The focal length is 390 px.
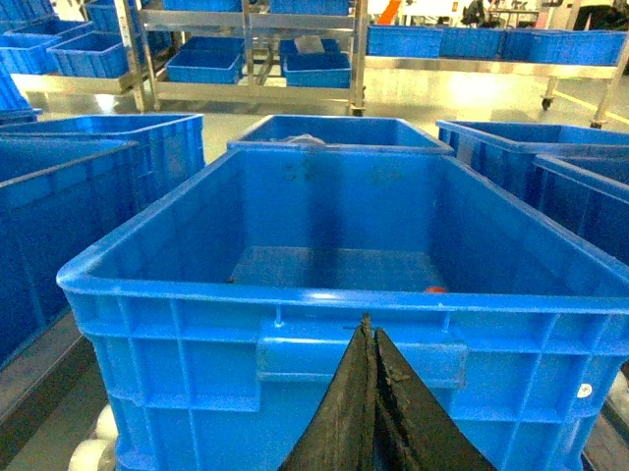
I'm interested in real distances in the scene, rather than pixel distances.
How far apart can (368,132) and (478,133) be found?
0.32 metres

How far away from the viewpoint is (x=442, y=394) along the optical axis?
220 millimetres

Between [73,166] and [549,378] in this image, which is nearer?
[549,378]

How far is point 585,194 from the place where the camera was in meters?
0.48

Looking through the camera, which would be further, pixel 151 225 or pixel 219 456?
pixel 151 225

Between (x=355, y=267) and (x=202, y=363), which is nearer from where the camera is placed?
(x=202, y=363)

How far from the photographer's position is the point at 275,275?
1.814 ft

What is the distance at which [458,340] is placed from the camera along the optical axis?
19.3 centimetres

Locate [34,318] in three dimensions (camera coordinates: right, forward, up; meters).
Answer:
(-0.292, 0.402, -0.076)

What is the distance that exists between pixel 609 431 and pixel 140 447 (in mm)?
350

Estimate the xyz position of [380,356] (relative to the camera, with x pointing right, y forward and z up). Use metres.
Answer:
(0.013, 0.086, -0.024)

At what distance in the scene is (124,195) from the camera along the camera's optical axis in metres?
0.58

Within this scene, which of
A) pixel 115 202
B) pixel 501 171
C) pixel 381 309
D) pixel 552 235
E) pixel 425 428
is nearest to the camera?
pixel 425 428

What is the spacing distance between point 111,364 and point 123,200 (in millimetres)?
420

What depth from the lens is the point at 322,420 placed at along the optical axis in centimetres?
6.8

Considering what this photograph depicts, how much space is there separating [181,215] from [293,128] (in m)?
0.70

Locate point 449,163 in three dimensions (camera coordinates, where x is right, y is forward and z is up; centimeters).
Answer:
(17.8, 54.6, 11.3)

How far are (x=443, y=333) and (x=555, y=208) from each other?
1.481 feet

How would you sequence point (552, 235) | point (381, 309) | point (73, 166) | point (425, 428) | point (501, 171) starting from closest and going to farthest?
point (425, 428), point (381, 309), point (552, 235), point (73, 166), point (501, 171)

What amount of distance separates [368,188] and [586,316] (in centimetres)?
41.8

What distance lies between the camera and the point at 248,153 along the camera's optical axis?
1.886 ft

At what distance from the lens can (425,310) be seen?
19.5cm

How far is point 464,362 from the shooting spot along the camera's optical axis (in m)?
0.19
